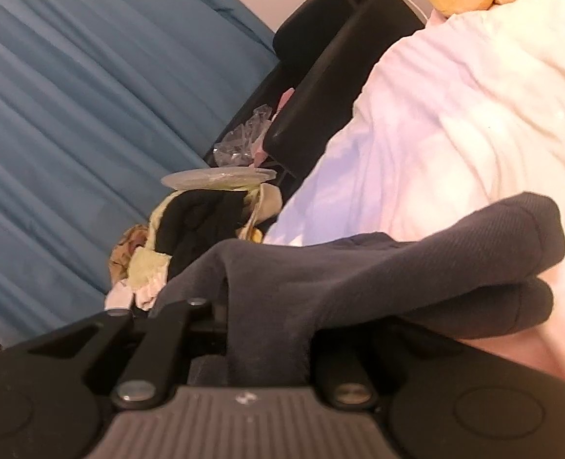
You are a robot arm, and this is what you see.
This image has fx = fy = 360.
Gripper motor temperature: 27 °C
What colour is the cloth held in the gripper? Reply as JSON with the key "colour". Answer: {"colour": "dark grey"}
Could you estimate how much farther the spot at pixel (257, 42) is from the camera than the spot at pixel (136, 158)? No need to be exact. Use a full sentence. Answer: The camera's distance to the spot at pixel (257, 42) is greater than its distance to the spot at pixel (136, 158) by 0.22 m.
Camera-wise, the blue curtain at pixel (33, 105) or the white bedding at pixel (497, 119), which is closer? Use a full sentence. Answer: Comparing how far the blue curtain at pixel (33, 105) and the white bedding at pixel (497, 119) are from the camera, the nearer is the white bedding.
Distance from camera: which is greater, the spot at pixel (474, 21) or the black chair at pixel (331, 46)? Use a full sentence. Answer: Looking at the spot at pixel (474, 21) and the black chair at pixel (331, 46), the one further back is the black chair at pixel (331, 46).
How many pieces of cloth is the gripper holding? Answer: one
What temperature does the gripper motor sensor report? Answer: 27 °C
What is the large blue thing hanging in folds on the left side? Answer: a curtain
